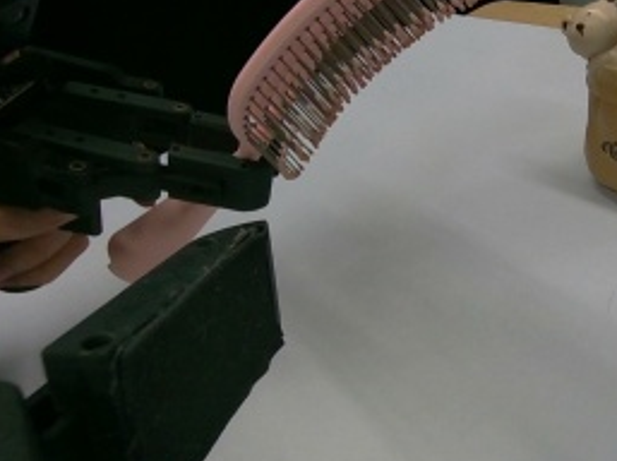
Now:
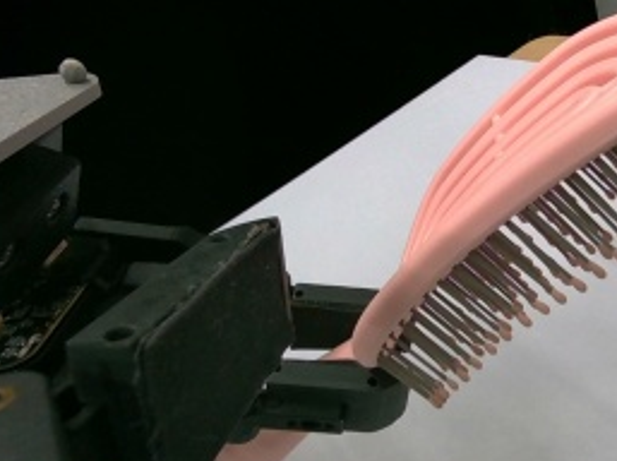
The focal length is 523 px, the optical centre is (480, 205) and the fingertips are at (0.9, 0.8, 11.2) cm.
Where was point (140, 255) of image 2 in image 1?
[76, 77]
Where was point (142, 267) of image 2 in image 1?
[77, 85]
